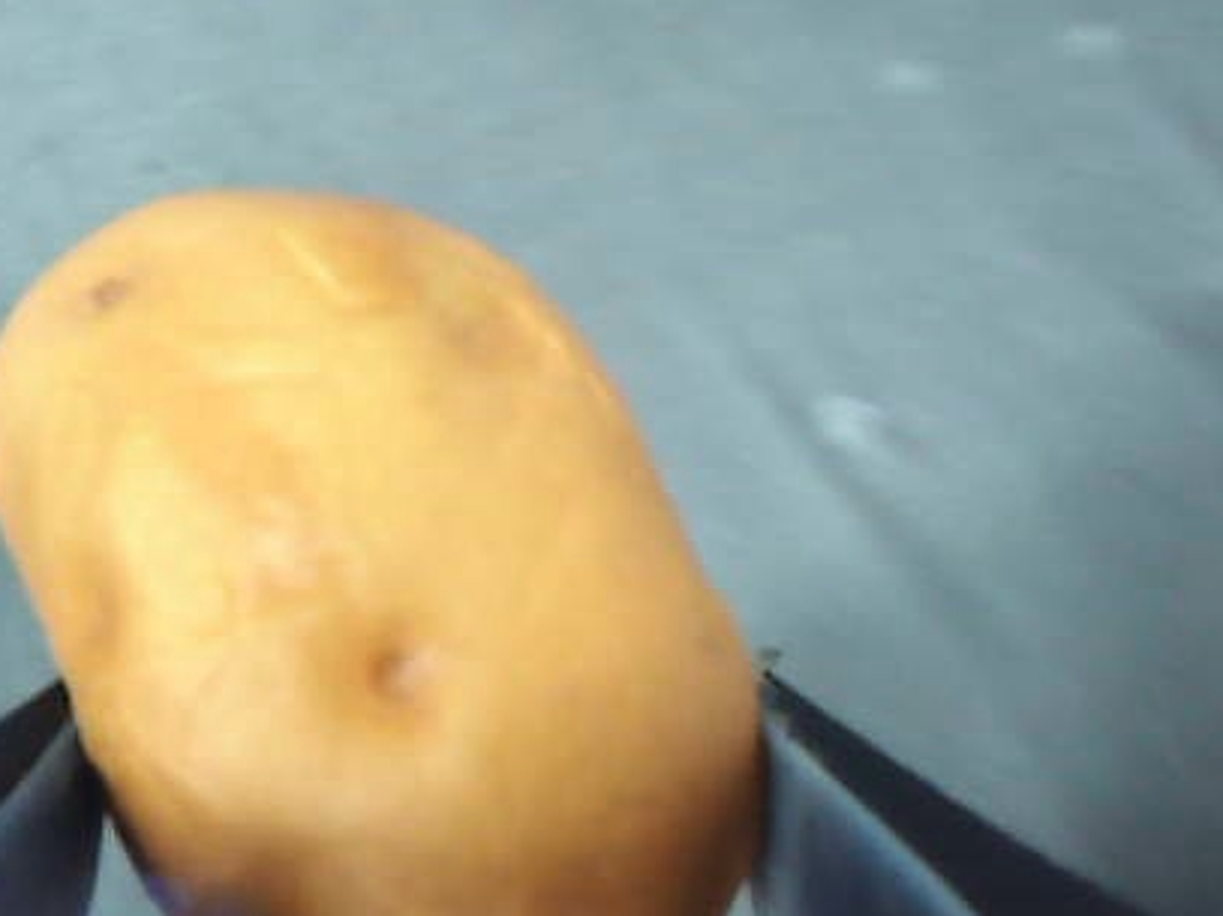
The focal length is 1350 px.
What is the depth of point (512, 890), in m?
0.094
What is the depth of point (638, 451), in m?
0.116
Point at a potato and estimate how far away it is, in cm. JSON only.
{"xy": [398, 641], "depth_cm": 9.5}
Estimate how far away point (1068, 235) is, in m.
0.460
